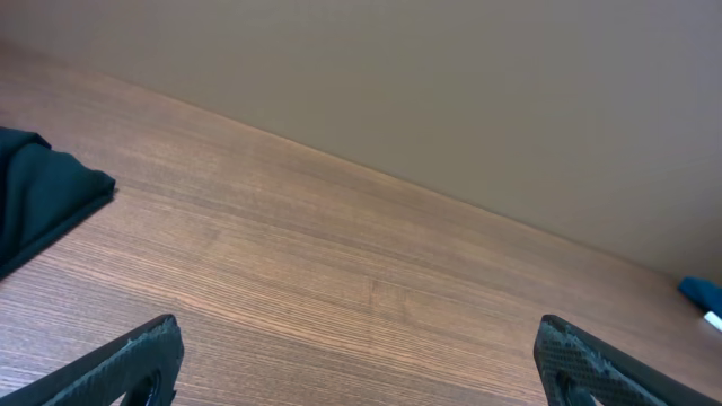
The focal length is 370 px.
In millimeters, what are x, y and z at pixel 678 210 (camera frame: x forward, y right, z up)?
(658, 576, -11)

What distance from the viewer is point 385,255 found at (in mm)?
432

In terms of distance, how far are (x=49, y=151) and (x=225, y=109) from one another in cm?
28.5

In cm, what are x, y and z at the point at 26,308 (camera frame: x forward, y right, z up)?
(23.5, -21.8, -6.8)

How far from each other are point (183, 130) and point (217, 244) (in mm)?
235

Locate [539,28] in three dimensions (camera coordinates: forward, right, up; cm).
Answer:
(50.5, 24.7, 24.4)

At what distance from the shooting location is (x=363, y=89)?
1.838 feet

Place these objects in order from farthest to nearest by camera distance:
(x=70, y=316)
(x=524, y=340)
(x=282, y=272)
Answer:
(x=524, y=340) > (x=282, y=272) > (x=70, y=316)

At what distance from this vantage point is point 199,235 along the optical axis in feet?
1.14

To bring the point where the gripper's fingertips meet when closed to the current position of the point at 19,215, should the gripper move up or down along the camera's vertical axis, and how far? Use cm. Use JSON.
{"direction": "up", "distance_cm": 2.5}

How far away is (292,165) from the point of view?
21.07 inches

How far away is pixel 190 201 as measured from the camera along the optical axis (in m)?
0.38

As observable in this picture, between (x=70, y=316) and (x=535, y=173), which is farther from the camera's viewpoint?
(x=535, y=173)

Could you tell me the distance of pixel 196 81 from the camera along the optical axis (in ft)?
1.84

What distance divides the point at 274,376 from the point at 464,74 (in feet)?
1.56

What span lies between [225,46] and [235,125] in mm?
115

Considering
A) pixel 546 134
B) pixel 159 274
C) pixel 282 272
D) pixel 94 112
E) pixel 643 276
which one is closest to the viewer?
pixel 159 274

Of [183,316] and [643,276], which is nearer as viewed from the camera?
[183,316]

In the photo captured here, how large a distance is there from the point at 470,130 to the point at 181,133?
432mm

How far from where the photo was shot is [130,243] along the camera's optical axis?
12.18 inches

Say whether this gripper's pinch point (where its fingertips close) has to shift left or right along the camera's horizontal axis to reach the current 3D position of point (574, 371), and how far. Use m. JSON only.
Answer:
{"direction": "right", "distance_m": 0.047}

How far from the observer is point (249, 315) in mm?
294

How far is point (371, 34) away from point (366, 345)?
417 mm

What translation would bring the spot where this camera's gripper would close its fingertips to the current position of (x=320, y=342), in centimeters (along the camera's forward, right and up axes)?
(20.3, -3.3, -7.9)

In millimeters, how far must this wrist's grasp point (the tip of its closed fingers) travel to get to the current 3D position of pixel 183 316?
226

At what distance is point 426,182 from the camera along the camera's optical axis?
64.2 cm

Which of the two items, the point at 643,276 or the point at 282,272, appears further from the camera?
the point at 643,276
